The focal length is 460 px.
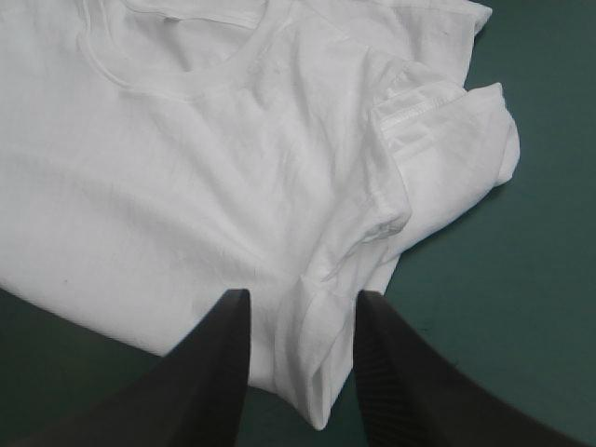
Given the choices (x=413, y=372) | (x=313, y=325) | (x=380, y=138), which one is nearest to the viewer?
(x=413, y=372)

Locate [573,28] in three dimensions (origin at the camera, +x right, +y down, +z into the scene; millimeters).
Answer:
(194, -122, 327)

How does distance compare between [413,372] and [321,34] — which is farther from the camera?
[321,34]

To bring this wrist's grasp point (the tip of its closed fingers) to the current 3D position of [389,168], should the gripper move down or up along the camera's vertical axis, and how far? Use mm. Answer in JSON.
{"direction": "up", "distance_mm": 52}

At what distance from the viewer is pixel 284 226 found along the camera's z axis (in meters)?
0.30

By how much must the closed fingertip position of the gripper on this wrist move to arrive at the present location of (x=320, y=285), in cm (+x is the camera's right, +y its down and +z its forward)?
(1.1, 1.2, 12.1)

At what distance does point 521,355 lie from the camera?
25.6cm

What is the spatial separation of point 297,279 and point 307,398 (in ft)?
0.20

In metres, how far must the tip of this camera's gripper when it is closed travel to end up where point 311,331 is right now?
0.12

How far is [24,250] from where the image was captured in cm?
31.9

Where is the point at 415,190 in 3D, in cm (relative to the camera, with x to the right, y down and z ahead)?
(7.2, -0.7, 27.9)

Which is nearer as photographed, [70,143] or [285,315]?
[285,315]

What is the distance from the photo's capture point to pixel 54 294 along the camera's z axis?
0.30 m

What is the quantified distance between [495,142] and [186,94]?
22.0 centimetres

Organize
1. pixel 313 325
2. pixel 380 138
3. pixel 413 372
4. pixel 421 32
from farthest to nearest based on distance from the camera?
pixel 421 32 > pixel 380 138 > pixel 313 325 > pixel 413 372

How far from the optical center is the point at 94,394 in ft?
0.93

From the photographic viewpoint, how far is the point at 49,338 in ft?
0.98

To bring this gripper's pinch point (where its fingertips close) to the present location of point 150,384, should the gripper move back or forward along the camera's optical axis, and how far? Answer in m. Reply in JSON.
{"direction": "back", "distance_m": 0.047}

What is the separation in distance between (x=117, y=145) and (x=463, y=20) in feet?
0.88

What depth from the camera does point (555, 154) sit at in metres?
0.29

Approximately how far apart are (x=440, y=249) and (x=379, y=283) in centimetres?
4.5

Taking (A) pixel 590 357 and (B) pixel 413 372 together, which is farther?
(A) pixel 590 357

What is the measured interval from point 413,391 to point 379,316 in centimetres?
2.8

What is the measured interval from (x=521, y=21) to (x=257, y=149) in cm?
21.2

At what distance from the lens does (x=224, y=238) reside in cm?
29.9

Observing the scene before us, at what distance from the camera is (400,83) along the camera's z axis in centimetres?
30.8

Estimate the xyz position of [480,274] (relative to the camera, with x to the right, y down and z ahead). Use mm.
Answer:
(109, 43, 275)
